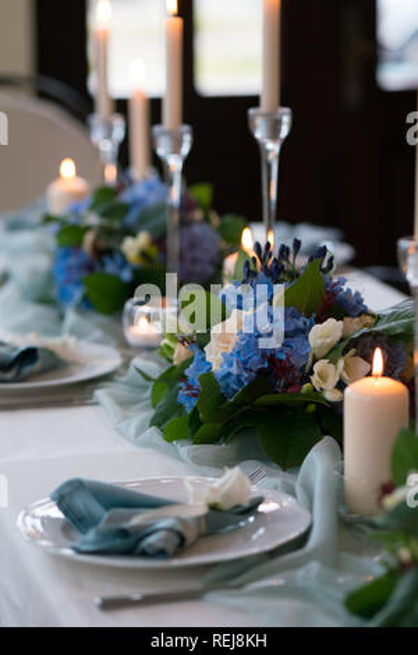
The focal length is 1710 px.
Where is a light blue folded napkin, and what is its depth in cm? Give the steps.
Location: (138, 520)
Opposite edges: (57, 506), (241, 526)
Apparent size = √((241 − 57)² + (526 − 506)²) = 185 px
Physical size ≈ 17.3 cm
Distance from the camera = focal length × physical size ÷ apparent size = 1710 × 17.3 ÷ 185 = 159.9 cm
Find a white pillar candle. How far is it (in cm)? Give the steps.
Location: (371, 436)
Opposite edges: (360, 513), (381, 350)
Apparent size = √((381 − 360)² + (513 − 350)²) = 164 px
Physical size ≈ 15.8 cm
Distance from the camera = focal length × physical size ÷ apparent size = 1710 × 15.8 ÷ 164 = 164.7 cm
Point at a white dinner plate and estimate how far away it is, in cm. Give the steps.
Location: (204, 551)
Opposite edges: (22, 534), (310, 523)
Apparent size = √((310 − 22)² + (534 − 523)²) = 288 px
Physical size ≈ 27.3 cm
Distance from the camera = focal length × physical size ÷ apparent size = 1710 × 27.3 ÷ 288 = 162.1 cm
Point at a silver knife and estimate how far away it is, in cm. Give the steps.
Location: (153, 598)
Opposite edges: (95, 604), (240, 587)
Apparent size = √((240 − 95)² + (604 − 587)²) = 146 px
Physical size ≈ 12.8 cm
Distance from the camera = focal length × physical size ÷ apparent size = 1710 × 12.8 ÷ 146 = 149.9 cm
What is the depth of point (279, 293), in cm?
187.2
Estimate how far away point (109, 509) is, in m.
1.643
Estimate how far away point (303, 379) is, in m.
1.854
